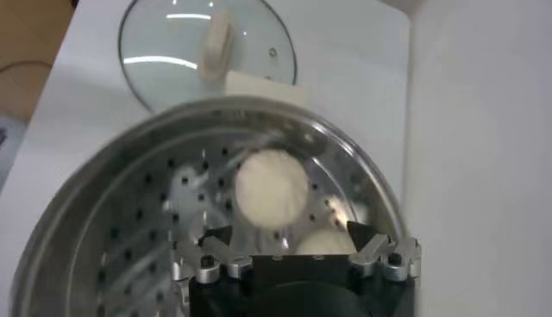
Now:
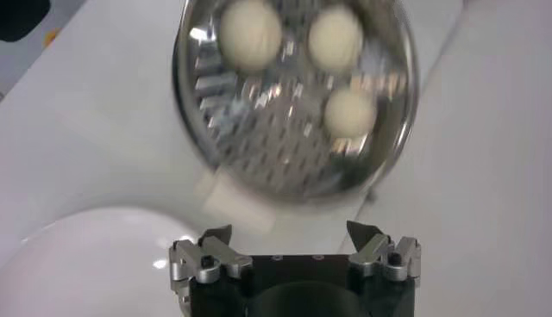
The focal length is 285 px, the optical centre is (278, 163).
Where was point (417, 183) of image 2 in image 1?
[453, 263]
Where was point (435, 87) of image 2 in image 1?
[420, 125]
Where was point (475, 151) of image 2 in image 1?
[509, 209]
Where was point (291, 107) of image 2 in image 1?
hidden
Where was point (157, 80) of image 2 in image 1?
hidden
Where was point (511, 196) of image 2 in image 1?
out of view
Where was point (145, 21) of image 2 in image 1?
hidden
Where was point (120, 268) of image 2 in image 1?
out of view
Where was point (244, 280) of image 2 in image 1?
on the gripper
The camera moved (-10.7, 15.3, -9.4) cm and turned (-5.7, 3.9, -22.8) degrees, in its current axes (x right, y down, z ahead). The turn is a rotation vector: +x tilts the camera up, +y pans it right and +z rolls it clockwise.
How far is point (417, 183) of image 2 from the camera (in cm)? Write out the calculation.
In image 1: (453, 263)
Lens distortion: small
With the camera's turn undone = (453, 263) rotated by (5.7, -3.9, 22.8) degrees = (379, 282)
Parallax in y = 282 - 183 = 99 px
Pixels from centre = 282 - 163 = 119 px
Depth = (focal length · move down - pixels from centre · move ahead) / parallax = (285 · 15.3 - 119 · (-9.4)) / 99 = (4360.5 - (-1118.6)) / 99 = 5479.1 / 99 = 55.3 cm
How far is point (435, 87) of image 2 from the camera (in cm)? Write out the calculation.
In image 1: (420, 125)
Lens distortion: small
With the camera's turn undone = (420, 125) rotated by (5.7, -3.9, 22.8) degrees = (407, 152)
Parallax in y = 152 - 87 = 65 px
Pixels from centre = 152 - 163 = -11 px
Depth = (focal length · move down - pixels from centre · move ahead) / parallax = (285 · 15.3 - (-11) · (-9.4)) / 65 = (4360.5 - 103.4) / 65 = 4257.1 / 65 = 65.5 cm
